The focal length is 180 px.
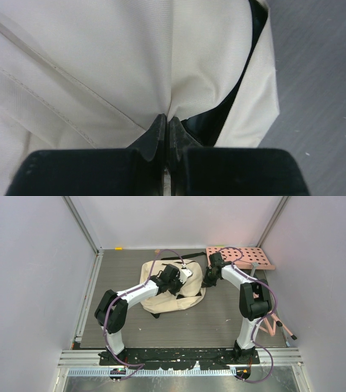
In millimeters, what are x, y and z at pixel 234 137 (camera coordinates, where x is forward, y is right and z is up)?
(186, 62, -40)

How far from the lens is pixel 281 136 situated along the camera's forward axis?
22.7 cm

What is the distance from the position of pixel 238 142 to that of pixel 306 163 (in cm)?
11.3

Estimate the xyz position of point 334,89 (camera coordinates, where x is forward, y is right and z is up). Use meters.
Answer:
(0.217, 0.190, 0.010)

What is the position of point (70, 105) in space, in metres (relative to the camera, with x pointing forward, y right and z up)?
(0.165, -0.093, -0.007)

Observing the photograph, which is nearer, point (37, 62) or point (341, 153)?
point (37, 62)

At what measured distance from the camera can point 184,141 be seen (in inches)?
3.63

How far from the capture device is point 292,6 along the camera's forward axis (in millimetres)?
207

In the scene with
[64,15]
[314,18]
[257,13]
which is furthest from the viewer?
[314,18]

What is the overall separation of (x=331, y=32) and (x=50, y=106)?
307 millimetres

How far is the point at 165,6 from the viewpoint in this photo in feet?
0.44

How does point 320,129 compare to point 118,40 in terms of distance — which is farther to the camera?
point 320,129

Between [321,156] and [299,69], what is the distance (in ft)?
0.37

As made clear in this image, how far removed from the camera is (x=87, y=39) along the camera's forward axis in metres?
0.15

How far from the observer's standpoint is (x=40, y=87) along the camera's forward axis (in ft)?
0.54

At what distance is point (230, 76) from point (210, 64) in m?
0.02

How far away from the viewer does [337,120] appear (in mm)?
222

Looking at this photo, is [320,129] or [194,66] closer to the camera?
[194,66]

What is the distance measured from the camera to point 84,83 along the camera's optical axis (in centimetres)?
16.4

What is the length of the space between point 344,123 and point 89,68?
0.959 feet

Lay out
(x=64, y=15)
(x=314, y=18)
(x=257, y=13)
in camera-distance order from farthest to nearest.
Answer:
(x=314, y=18) → (x=257, y=13) → (x=64, y=15)

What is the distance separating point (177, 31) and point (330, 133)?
8.82 inches

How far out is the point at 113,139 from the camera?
169 mm
